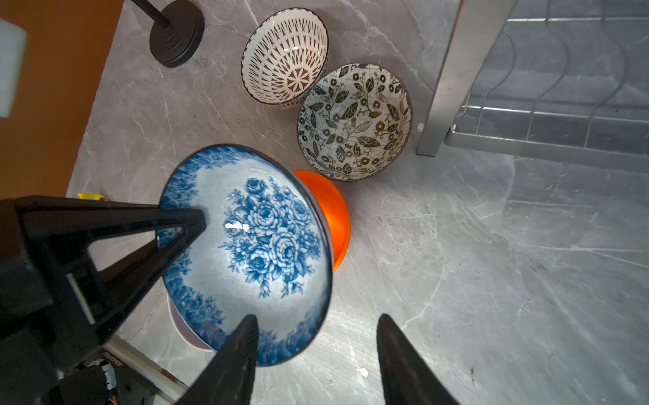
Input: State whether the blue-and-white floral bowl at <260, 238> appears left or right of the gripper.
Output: Left.
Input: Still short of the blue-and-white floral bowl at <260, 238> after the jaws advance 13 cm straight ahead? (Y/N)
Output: N.
